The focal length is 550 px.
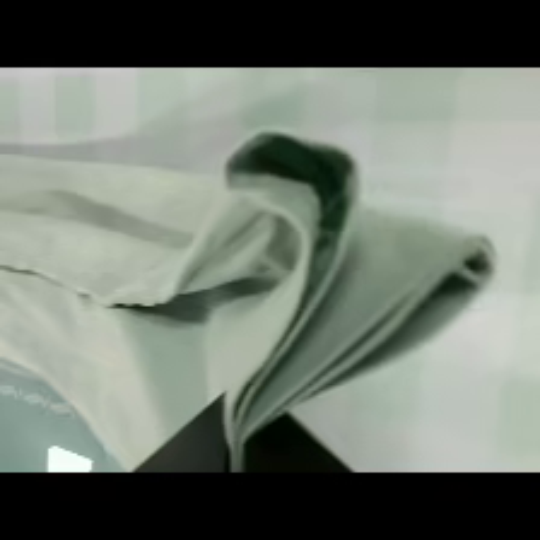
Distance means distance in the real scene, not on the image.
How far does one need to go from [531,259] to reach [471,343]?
4.9 centimetres

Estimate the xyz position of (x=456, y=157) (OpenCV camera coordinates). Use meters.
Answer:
(0.104, -0.066, 0.258)

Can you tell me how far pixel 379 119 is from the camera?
0.27 metres

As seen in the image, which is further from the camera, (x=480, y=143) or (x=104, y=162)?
(x=104, y=162)

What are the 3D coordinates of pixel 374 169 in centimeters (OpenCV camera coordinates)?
(7.1, -6.6, 28.0)

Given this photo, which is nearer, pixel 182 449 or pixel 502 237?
pixel 182 449

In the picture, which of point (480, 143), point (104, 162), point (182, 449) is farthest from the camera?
point (104, 162)

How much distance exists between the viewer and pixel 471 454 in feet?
0.93

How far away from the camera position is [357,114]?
278mm

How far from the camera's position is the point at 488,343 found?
0.27 metres

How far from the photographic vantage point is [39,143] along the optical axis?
40.7 cm

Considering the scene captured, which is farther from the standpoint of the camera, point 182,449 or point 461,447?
point 461,447

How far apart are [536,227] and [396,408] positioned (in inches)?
4.55

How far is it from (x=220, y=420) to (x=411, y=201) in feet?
0.54

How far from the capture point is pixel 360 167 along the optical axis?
0.28 metres

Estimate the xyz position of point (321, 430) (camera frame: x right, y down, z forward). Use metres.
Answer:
(0.052, 0.078, 0.329)

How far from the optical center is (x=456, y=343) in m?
0.28

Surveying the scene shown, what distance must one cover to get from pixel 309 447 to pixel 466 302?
160 millimetres

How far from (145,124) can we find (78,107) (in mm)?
61

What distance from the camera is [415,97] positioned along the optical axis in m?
0.26

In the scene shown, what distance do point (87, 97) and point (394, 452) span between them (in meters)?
0.30

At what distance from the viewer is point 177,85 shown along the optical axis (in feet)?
1.09

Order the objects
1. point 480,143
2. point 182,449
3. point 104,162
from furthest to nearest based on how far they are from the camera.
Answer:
point 104,162, point 480,143, point 182,449
